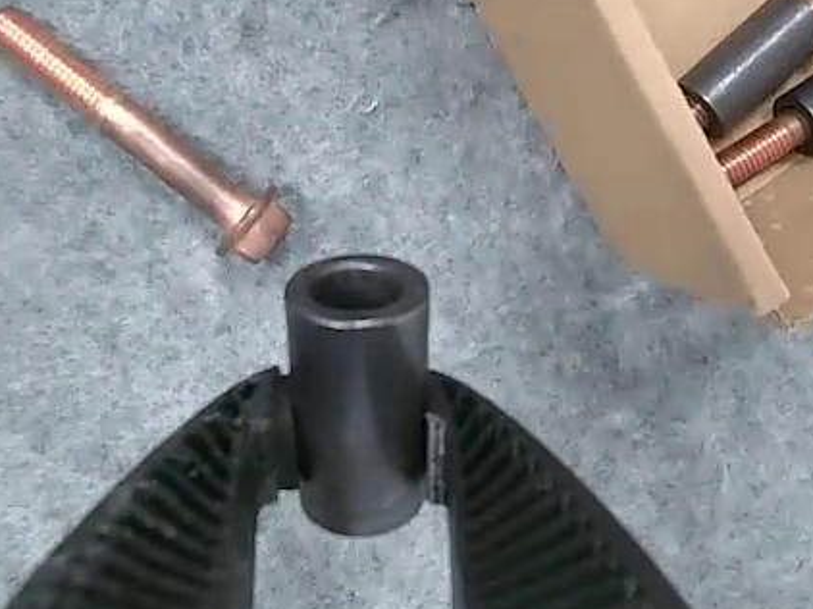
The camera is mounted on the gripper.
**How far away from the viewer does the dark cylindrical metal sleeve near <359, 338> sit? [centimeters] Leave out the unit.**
11.5

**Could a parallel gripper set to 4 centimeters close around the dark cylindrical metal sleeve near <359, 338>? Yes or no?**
yes

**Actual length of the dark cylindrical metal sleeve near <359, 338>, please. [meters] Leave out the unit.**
0.042

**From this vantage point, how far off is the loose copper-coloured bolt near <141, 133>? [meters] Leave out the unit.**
0.190

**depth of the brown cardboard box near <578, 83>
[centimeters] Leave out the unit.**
17.4

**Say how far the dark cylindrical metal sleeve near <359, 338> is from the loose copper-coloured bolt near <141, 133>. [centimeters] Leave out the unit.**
9.9

